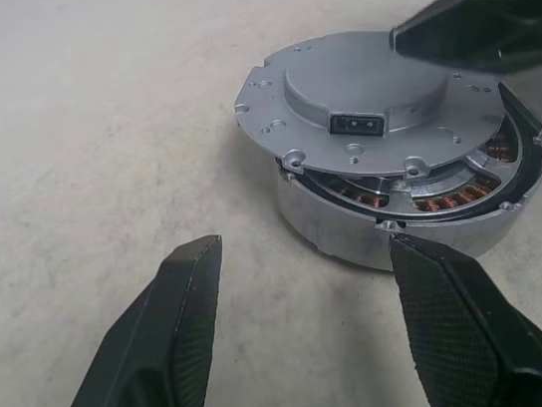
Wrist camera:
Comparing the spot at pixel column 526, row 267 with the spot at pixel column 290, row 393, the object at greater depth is the spot at pixel column 526, row 267.
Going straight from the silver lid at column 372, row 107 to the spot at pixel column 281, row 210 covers 50 mm.
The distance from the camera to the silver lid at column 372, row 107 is 118 mm.
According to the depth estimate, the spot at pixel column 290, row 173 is 119 mm from the camera.
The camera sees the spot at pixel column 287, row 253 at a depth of 134 mm.
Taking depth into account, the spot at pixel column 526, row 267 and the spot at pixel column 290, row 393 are 87 mm apart.
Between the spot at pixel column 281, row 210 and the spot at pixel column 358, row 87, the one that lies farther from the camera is the spot at pixel column 281, row 210.
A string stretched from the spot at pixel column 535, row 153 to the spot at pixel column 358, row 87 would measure 57 mm.
